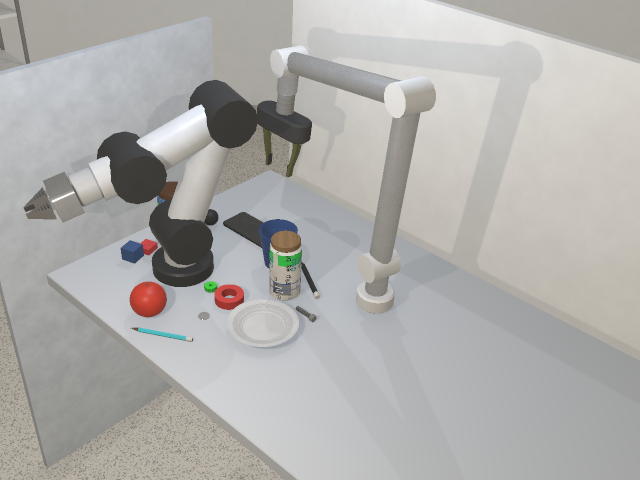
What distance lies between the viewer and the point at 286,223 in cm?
164.8

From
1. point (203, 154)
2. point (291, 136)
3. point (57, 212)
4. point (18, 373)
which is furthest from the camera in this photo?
point (18, 373)

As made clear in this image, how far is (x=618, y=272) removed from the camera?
150.7cm

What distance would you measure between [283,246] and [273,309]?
13.8cm

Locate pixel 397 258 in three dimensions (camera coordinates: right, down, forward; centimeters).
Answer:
(15.8, 3.8, 149.6)

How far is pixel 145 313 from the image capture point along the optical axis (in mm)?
1462

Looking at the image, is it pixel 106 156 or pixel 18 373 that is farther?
pixel 18 373

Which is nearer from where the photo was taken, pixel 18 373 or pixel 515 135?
pixel 515 135

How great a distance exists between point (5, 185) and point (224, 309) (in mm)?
619

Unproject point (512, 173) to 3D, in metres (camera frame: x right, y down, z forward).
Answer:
(0.415, -0.143, 1.586)

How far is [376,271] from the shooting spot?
57.91 inches

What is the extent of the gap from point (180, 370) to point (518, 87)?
0.873 metres

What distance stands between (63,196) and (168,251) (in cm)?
25.7

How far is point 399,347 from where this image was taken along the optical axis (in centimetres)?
145.6

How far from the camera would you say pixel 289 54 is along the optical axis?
5.214 ft

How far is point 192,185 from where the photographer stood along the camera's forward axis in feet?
4.896

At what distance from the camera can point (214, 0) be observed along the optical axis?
403.0cm

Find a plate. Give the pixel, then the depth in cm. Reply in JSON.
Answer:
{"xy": [262, 323], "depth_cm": 148.9}
